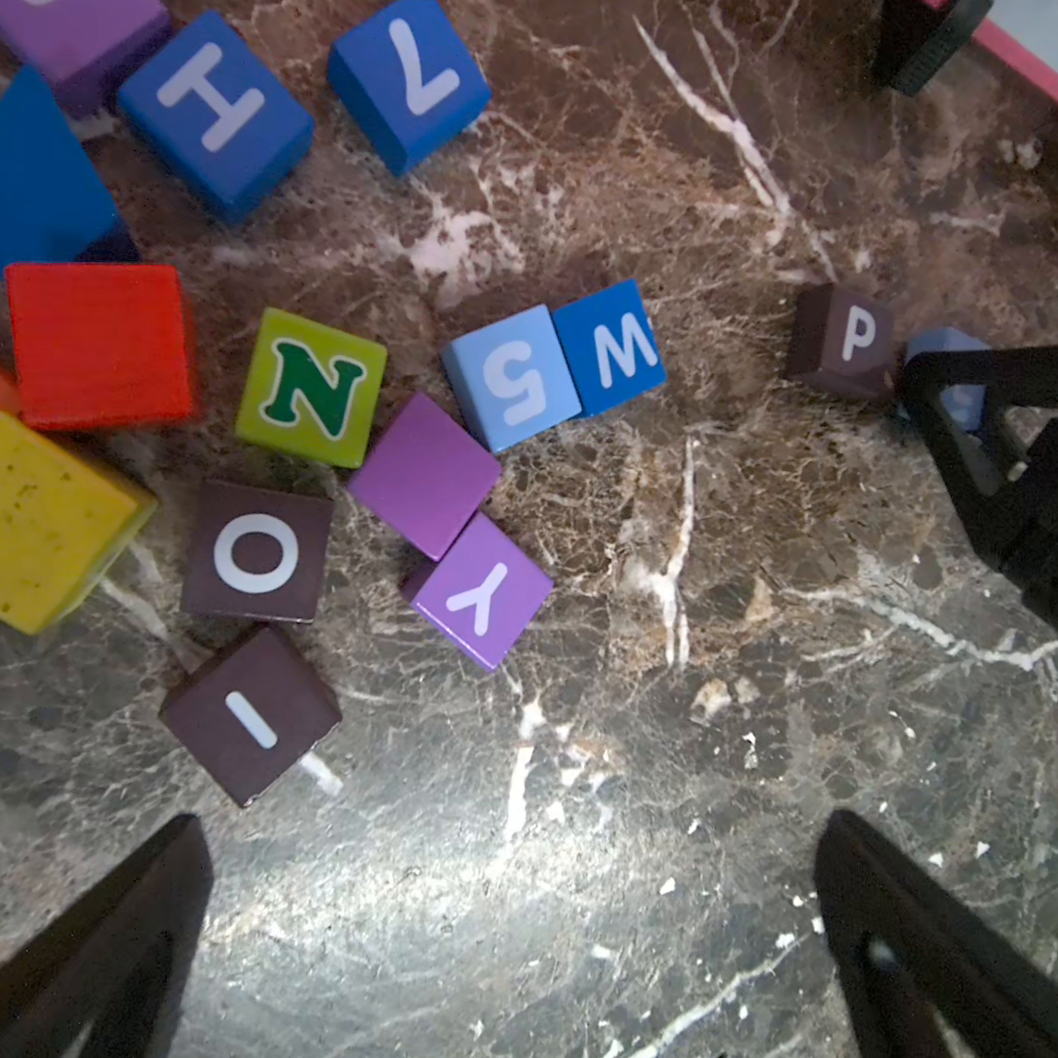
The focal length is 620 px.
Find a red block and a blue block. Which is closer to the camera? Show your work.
Red block: at (103, 319), depth: about 12.0 cm
Blue block: at (405, 77), depth: about 15.4 cm
Comparison: 12.0 < 15.4
Closer: red block
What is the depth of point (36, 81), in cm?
11.7
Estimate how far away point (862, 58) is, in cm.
23.0
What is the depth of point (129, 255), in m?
0.14
